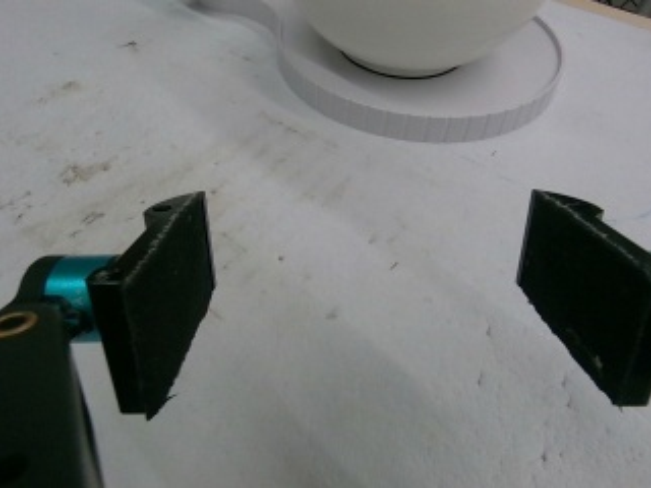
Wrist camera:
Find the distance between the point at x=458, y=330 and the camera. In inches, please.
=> 6.2in, roughly.
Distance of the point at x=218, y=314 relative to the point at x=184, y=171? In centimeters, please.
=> About 7.9cm, straight-line.
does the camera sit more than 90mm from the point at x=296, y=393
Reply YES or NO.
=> YES.
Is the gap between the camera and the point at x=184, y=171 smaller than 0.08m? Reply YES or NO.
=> NO.
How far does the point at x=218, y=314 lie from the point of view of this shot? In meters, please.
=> 0.159m from the camera.
